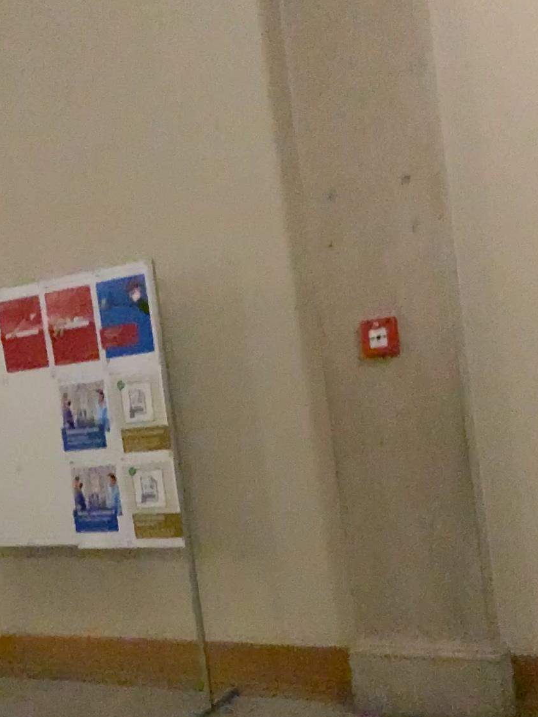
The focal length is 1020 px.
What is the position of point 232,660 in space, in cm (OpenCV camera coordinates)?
(-16, 135, 446)

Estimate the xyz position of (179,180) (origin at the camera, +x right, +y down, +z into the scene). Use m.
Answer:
(-0.39, -0.76, 4.44)

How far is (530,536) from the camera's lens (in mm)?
3801

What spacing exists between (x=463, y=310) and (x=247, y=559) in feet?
4.75

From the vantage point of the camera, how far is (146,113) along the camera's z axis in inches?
177

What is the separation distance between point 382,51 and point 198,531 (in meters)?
2.14

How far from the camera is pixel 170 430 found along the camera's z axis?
14.4 ft

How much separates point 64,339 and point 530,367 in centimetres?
198

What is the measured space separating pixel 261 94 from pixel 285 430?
1.37 meters

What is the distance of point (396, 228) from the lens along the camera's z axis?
12.7 feet

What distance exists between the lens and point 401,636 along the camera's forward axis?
3.93 m

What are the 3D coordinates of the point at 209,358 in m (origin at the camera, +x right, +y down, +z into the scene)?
(-0.26, 0.00, 4.44)

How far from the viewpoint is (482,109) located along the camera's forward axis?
3.79 metres

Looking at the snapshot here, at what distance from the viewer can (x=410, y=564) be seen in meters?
3.91

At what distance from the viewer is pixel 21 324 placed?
15.0 feet

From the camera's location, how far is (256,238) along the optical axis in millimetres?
4275
